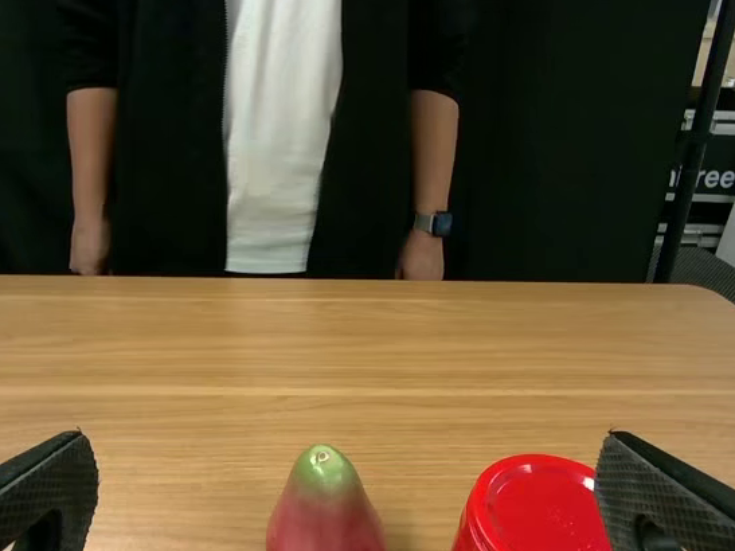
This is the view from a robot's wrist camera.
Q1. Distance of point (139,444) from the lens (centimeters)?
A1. 36.3

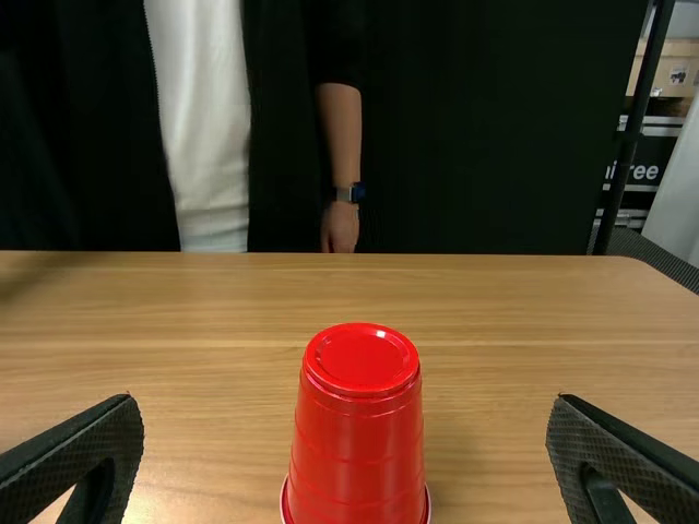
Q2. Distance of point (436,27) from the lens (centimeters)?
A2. 81.8

